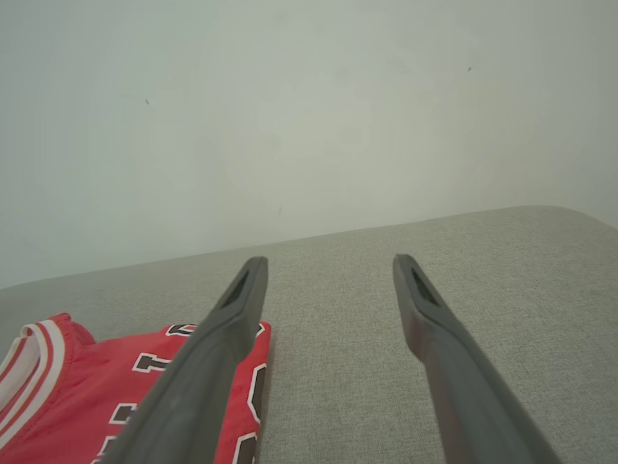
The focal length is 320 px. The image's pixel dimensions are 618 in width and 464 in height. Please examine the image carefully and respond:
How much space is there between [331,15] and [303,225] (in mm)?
368

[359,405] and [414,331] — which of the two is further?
[359,405]

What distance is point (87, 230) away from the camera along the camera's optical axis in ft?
2.404

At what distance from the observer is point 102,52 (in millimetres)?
602

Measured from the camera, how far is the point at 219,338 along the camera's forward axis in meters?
0.078

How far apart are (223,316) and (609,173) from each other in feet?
2.551

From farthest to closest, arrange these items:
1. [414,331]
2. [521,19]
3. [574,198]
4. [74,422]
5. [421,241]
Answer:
[574,198] → [521,19] → [421,241] → [74,422] → [414,331]

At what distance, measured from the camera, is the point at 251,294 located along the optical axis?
9.3 cm

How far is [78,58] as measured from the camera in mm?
610

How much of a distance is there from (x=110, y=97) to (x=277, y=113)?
30.8 cm

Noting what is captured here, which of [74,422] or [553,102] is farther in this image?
[553,102]

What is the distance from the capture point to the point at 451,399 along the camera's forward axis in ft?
0.207

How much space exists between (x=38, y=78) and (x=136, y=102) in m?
0.187

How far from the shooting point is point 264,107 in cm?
59.9

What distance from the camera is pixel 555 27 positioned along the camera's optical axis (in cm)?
49.8

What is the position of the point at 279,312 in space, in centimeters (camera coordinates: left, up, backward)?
(3.0, -8.1, -31.7)

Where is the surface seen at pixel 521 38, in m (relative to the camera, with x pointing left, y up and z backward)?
(-0.354, 0.325, -0.510)

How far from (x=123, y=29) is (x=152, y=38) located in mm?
51

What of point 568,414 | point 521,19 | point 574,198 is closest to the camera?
point 568,414

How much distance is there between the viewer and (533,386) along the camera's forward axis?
19.0 cm

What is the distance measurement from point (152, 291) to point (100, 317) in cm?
6.1

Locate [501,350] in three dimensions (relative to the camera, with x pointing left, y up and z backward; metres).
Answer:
(-0.146, -0.090, -0.221)

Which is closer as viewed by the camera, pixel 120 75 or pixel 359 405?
pixel 359 405
